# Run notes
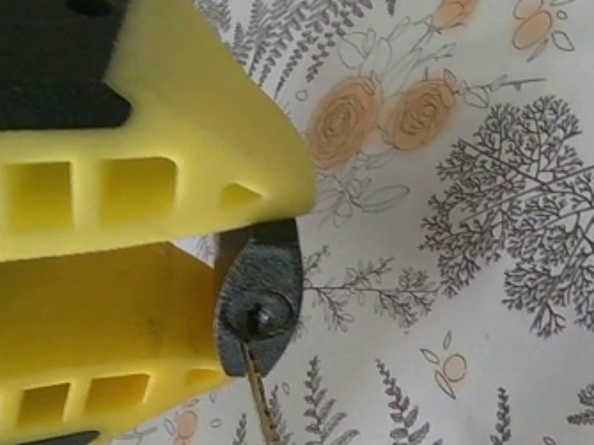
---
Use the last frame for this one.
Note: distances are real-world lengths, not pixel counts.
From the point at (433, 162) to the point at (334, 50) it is 9.2 cm.
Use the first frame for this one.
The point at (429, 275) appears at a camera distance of 20.0 cm.
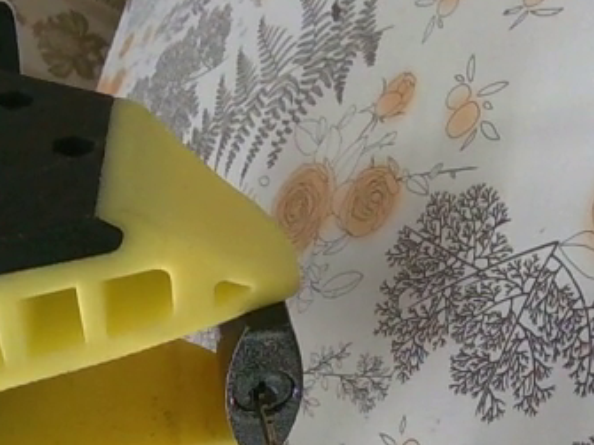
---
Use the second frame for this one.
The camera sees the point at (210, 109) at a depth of 38.3 cm.
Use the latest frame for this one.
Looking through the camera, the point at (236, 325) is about 10.9 cm away.
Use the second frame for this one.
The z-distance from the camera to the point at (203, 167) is 11.5 cm.
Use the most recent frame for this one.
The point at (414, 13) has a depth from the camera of 26.1 cm.
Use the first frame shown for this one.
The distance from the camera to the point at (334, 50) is 28.9 cm.
